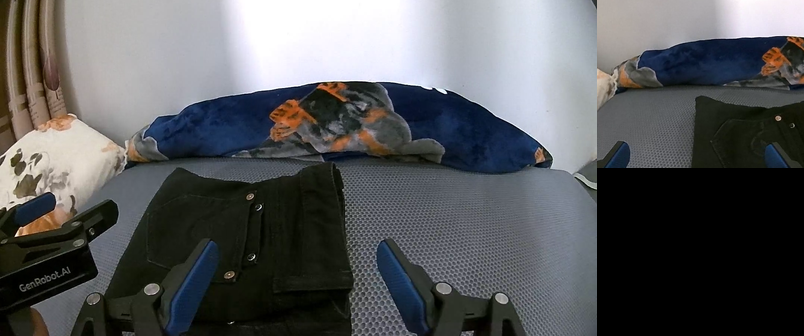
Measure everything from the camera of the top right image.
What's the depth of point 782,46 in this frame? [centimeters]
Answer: It's roughly 34.8 cm from the lens.
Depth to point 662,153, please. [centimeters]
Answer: Depth: 24.9 cm.
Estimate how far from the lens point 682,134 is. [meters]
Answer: It's about 0.284 m away.
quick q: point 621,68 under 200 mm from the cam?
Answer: no
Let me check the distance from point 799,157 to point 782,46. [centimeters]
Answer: ~26.1 cm
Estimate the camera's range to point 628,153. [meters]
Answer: I'd say 0.099 m.
